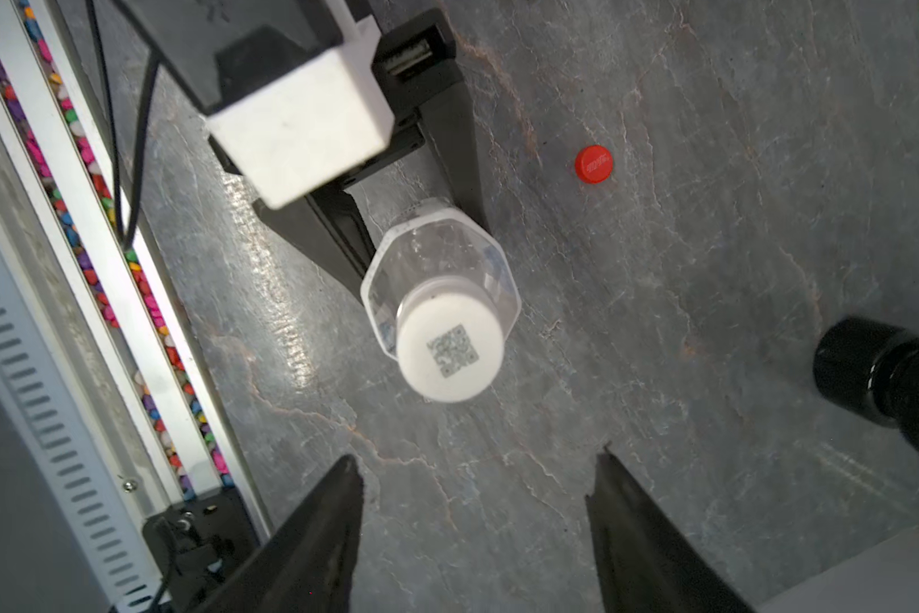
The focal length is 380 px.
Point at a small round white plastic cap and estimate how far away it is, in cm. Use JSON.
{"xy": [450, 344], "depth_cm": 10.3}
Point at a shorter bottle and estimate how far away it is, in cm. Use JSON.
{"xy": [439, 289], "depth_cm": 10.4}
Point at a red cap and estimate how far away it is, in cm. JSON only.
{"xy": [594, 166], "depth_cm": 31.6}
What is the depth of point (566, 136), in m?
0.321
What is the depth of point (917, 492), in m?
0.444
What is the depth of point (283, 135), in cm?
7.7
